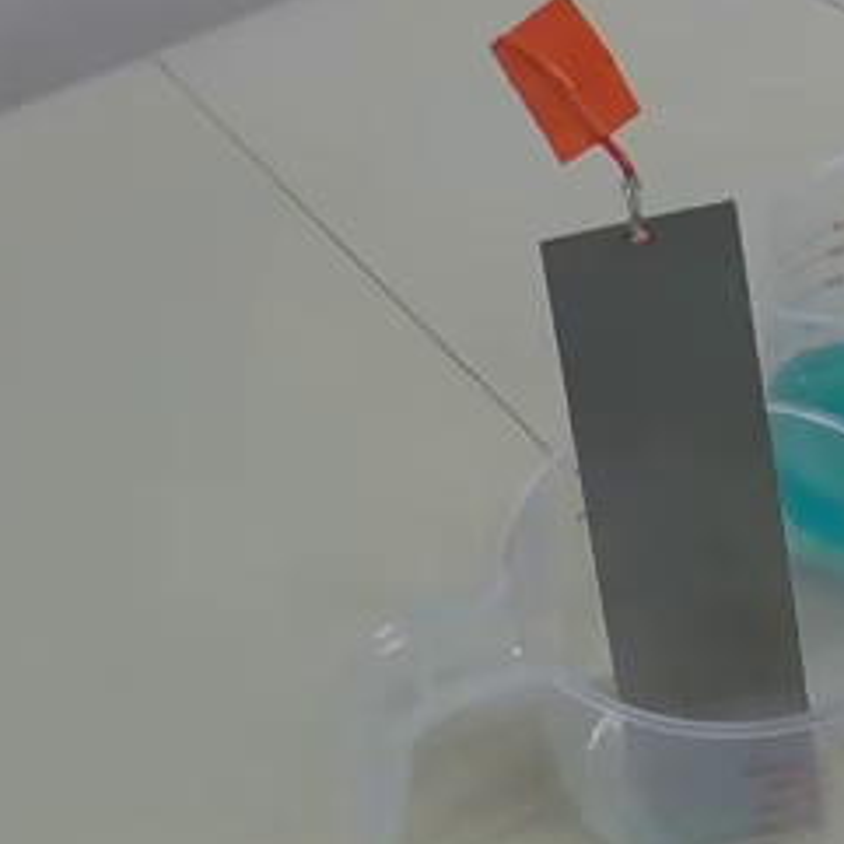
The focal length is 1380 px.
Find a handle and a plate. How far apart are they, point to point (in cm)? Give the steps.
Handle: at (565, 78), depth ~ 30.2 cm
Plate: at (681, 506), depth ~ 31.5 cm
Offset across the image ~ 9.8 cm
Depth offset = 31.5 - 30.2 = 1.3 cm
Total distance = sqrt(offset across the image**2 + depth offset**2) = sqrt(9.8**2 + 1.3**2) = 9.9 cm
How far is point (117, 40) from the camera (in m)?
0.768
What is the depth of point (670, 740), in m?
0.325
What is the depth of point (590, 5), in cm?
60.8
